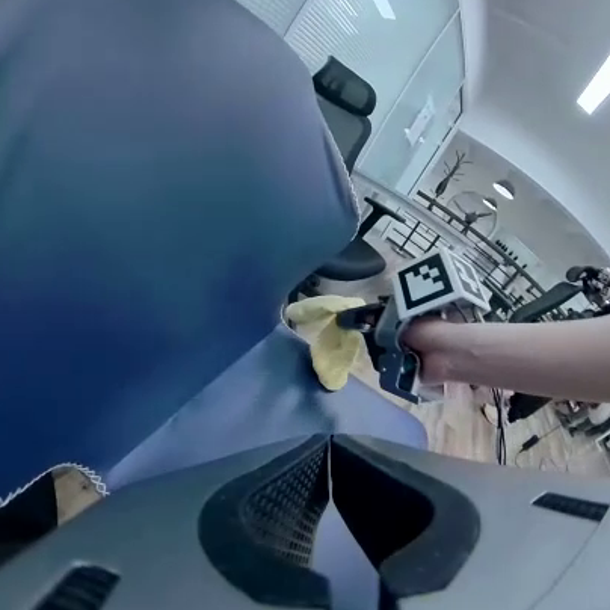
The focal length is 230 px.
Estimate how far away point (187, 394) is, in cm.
24.1
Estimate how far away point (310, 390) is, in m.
0.360
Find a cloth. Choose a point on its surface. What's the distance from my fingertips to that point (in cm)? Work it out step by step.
Where the fingertips would meet: pixel (339, 429), depth: about 11.0 cm
Cloth: pixel (334, 349), depth: about 35.9 cm
Forward = object depth - fingertip depth = 35.9 - 11.0 = 24.9 cm
Right of the fingertips: about 0.9 cm
Down from the fingertips: about -1.5 cm
Straight-line distance = sqrt(forward^2 + right^2 + down^2) = sqrt(24.9^2 + 0.9^2 + (-1.5)^2) = 25.0 cm
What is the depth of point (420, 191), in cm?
301.6
